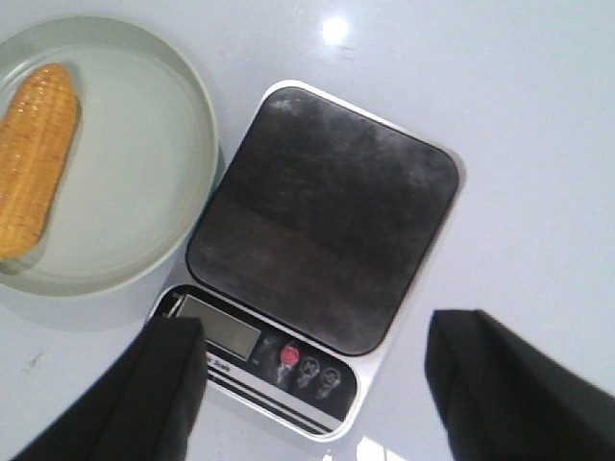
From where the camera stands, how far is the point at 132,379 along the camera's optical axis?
9.0 centimetres

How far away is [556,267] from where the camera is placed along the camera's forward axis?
0.322 meters

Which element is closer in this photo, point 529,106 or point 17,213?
point 17,213

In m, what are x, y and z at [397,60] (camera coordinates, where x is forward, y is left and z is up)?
(0.344, -0.067, 0.115)

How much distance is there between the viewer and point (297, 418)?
0.295m

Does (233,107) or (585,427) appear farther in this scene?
(233,107)

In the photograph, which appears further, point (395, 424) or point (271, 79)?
point (271, 79)

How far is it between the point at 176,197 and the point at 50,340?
131mm

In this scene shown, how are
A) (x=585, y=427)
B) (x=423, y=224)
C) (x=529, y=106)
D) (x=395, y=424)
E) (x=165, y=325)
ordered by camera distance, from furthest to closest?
(x=529, y=106), (x=395, y=424), (x=423, y=224), (x=165, y=325), (x=585, y=427)

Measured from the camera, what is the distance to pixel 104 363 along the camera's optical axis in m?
0.326

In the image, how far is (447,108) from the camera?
33.9cm

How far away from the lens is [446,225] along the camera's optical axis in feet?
1.079

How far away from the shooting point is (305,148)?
30.1cm

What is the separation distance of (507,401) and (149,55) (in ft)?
1.077

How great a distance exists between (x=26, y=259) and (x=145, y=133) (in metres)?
0.118

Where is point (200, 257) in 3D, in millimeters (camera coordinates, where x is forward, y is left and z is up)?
(295, 65, -24)

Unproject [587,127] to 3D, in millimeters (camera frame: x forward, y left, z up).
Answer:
(334, -198, 64)

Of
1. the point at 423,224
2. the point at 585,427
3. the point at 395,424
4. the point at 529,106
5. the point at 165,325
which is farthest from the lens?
the point at 529,106

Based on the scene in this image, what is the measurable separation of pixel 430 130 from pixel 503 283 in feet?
0.384

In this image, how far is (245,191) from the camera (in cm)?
29.9

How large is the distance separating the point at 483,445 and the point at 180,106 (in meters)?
0.306

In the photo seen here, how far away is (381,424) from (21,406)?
0.244 meters

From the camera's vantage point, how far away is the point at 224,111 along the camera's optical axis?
0.344 metres
